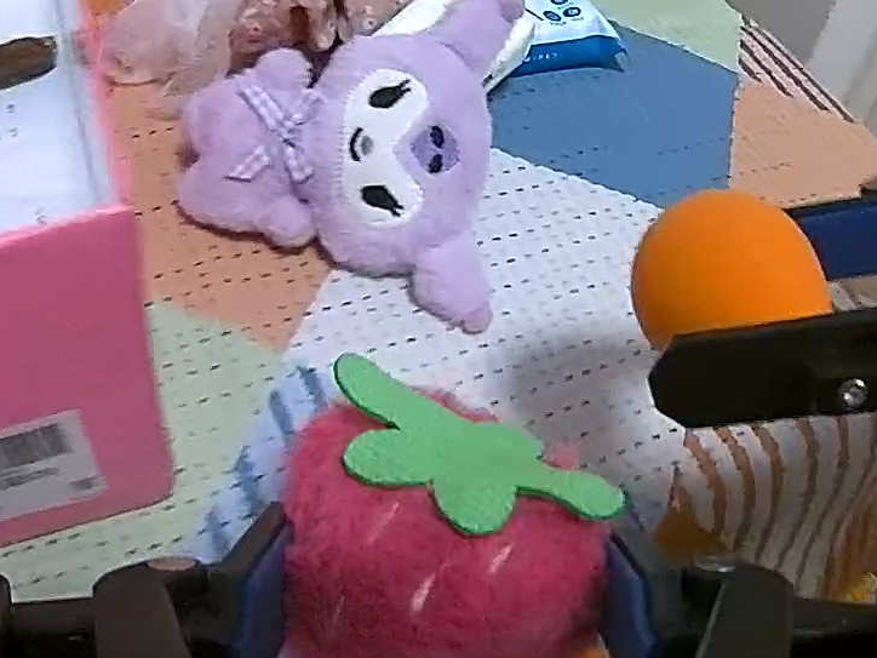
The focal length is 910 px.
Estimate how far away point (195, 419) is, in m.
0.249
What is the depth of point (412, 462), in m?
0.144
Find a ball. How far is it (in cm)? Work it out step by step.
Location: (717, 261)
Opposite edges: (631, 281), (809, 242)
Size in pixels = √((809 - 631)² + (281 - 242)²) = 182 px
Physical size ≈ 3.9 cm
Depth = focal length · physical size / size in pixels = 910 · 3.9 / 182 = 19.5 cm
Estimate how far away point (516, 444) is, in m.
0.151
